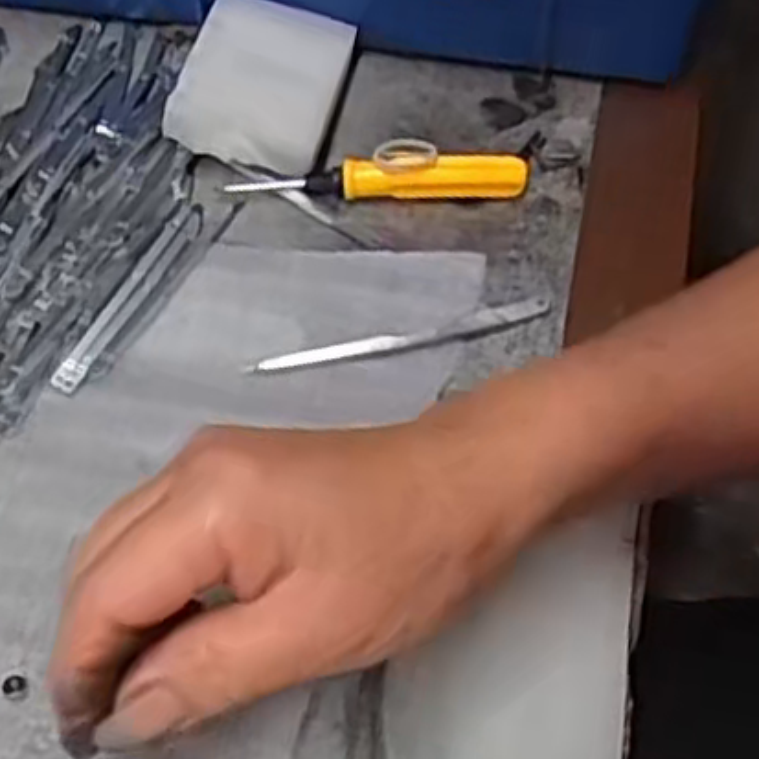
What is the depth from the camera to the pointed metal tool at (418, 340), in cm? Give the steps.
Edges: (251, 373), (551, 305)
Physical span across the line of sight ≈ 10.6 cm
Span in pixels = sqrt((551 - 251)^2 + (373 - 305)^2) = 308 px
Focal length ≈ 1190 px
Depth = focal length * physical span / span in pixels = 1190 * 10.6 / 308 = 41.0 cm
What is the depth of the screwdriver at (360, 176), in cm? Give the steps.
Edges: (227, 185), (529, 183)
Physical span across the line of sight ≈ 11.4 cm
Span in pixels = sqrt((529 - 227)^2 + (185 - 183)^2) = 302 px
Depth = focal length * physical span / span in pixels = 1190 * 11.4 / 302 = 44.9 cm
